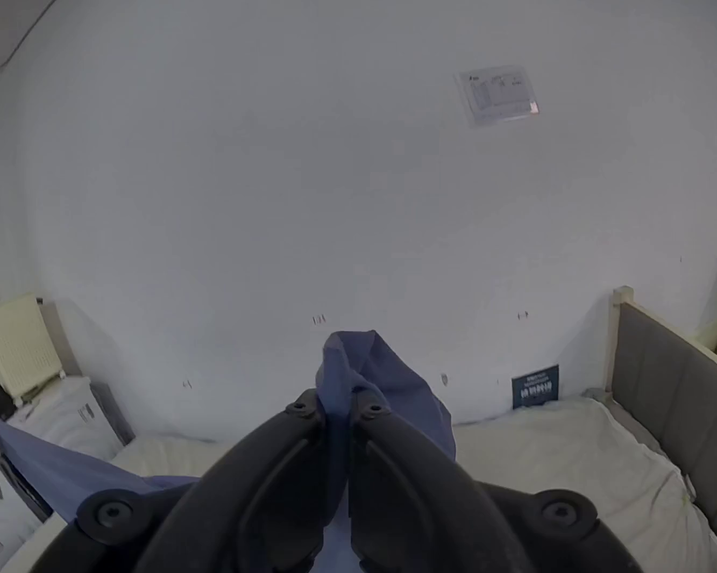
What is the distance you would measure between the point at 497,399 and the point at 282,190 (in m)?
0.96

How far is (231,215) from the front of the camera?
86.6 cm

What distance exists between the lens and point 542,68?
63.5 centimetres

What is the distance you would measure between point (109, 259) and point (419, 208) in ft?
3.94

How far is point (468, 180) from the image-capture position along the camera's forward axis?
0.77 meters

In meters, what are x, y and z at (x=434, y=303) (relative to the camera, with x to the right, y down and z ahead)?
(0.220, 0.051, 0.872)

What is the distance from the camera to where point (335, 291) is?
894mm

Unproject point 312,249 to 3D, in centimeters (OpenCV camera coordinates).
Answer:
(-13.3, -10.6, 86.8)

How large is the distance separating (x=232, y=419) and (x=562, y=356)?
1232 millimetres

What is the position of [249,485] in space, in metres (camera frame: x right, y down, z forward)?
(-0.023, 0.046, 0.057)

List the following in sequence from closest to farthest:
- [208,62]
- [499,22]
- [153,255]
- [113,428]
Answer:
[499,22] < [208,62] < [153,255] < [113,428]

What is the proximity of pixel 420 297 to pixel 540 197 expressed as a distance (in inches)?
17.92

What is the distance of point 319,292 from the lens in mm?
900

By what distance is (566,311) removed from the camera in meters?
0.83

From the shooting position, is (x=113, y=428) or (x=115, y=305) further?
(x=113, y=428)

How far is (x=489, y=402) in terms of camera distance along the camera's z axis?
0.94 meters

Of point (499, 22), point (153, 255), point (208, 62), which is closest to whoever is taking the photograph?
point (499, 22)

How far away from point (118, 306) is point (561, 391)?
1760 mm

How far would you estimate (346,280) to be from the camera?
88.1 centimetres

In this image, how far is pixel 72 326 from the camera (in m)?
1.13

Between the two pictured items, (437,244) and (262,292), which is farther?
(262,292)

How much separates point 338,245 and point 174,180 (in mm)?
604

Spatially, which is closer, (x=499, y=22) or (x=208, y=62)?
(x=499, y=22)
